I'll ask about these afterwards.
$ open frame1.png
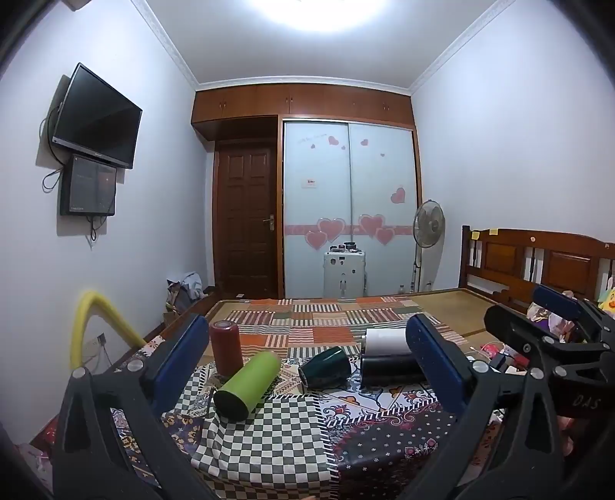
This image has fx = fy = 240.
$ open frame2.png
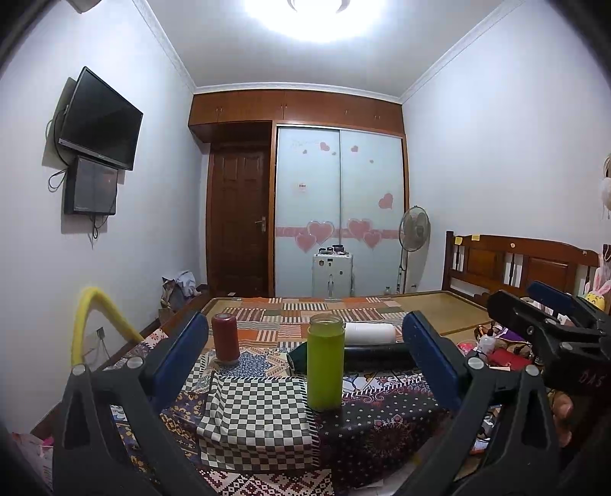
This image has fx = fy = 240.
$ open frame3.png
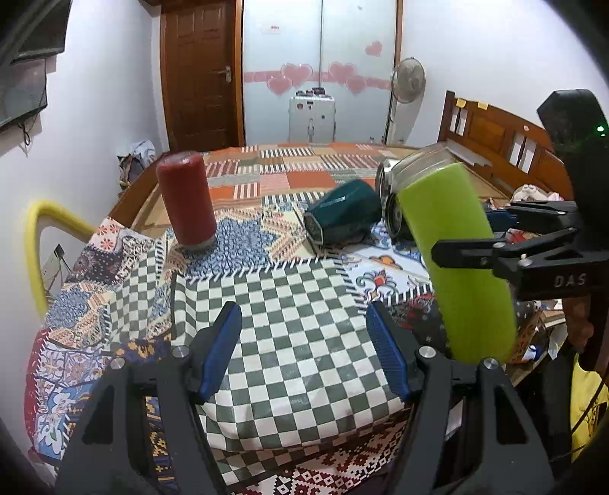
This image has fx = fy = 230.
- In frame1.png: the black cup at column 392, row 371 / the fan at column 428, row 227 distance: 1.78 m
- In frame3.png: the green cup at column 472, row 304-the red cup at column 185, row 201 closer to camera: the green cup
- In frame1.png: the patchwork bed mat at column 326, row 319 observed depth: 1.20 m
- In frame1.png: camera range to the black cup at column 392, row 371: 0.37 m
